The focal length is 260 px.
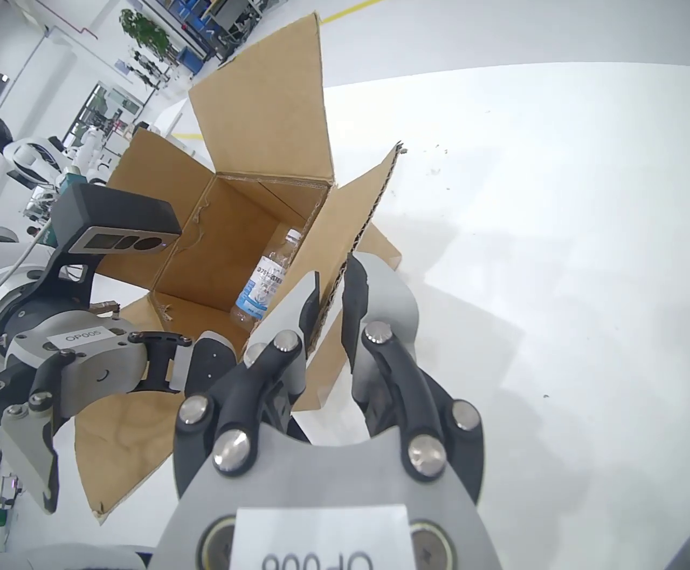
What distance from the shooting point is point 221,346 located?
200 millimetres

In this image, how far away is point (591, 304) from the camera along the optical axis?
0.704 ft

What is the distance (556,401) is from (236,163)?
42.0cm

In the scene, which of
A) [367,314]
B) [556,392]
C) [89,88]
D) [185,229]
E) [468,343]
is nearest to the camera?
[367,314]

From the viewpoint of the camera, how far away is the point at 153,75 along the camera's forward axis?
538.3 cm

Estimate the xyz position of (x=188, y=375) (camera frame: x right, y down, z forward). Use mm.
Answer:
(-114, 77, 197)

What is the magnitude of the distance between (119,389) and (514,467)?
1.058 ft

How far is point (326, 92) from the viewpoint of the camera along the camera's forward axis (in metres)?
0.63

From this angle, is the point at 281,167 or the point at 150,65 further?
the point at 150,65

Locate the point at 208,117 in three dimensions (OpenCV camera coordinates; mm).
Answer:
(-159, -196, 311)

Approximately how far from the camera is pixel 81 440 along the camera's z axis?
0.755 feet

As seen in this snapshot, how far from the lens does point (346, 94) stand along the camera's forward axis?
566 millimetres

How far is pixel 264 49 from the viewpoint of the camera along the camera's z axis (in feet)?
0.68

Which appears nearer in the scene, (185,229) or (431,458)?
(431,458)

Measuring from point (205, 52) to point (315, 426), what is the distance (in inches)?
283.79

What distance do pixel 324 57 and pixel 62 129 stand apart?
621.4 cm

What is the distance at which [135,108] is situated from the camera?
5.36 m
